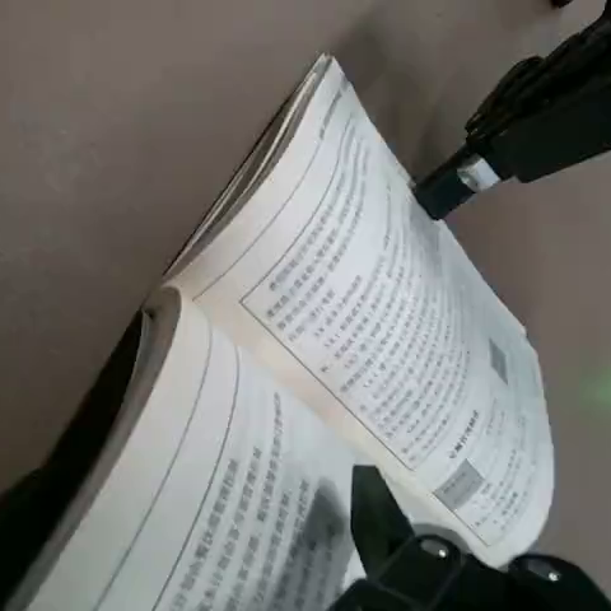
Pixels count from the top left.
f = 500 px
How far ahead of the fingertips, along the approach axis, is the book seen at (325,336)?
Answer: Around 38 mm.
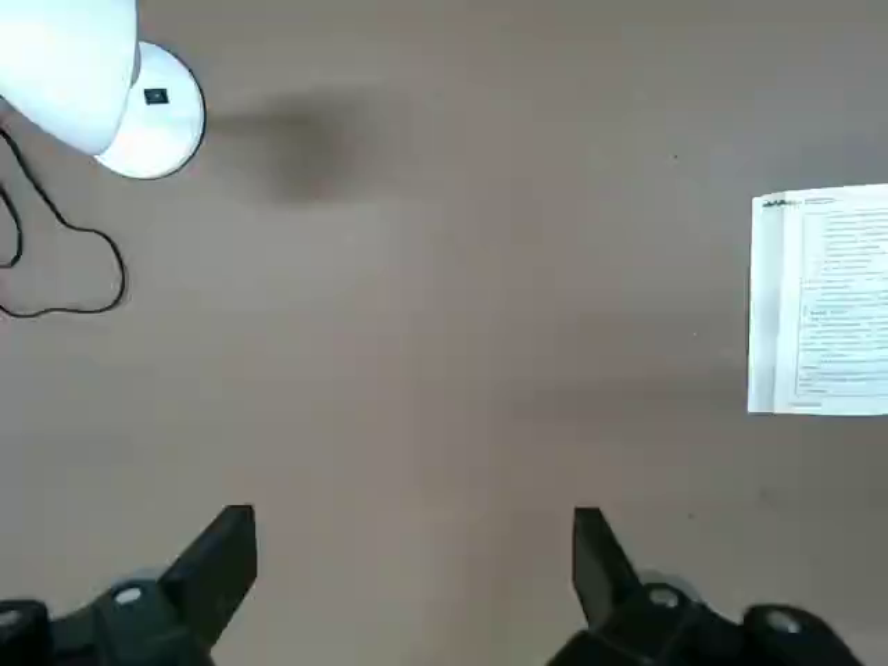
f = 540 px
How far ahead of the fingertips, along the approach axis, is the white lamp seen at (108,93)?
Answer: Around 176 mm.
